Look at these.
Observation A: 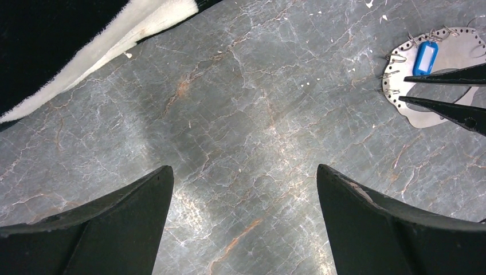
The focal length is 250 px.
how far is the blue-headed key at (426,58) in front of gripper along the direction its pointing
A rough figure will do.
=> Looks like 18 cm.
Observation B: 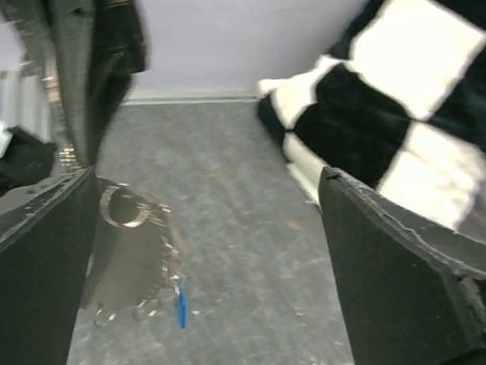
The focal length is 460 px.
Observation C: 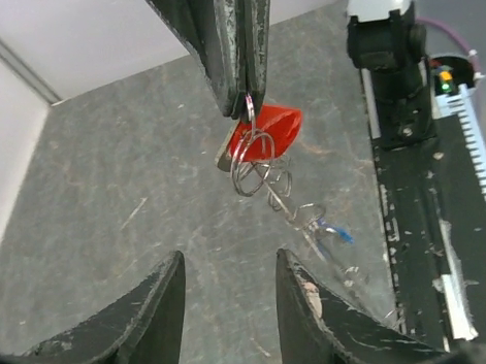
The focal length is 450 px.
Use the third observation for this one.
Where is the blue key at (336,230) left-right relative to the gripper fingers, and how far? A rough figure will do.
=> Around 13 cm right.
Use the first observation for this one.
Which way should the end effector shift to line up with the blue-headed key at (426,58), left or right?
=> The blue-headed key at (426,58)? right.
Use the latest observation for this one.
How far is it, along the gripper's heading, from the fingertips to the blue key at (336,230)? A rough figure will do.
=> Looks like 25 cm.
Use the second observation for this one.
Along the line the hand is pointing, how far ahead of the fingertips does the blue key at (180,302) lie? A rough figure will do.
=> 10 cm from the fingertips.
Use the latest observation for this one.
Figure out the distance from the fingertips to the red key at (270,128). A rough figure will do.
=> The gap is 5 cm.
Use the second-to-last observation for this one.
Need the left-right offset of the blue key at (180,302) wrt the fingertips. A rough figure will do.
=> Roughly 4 cm left.
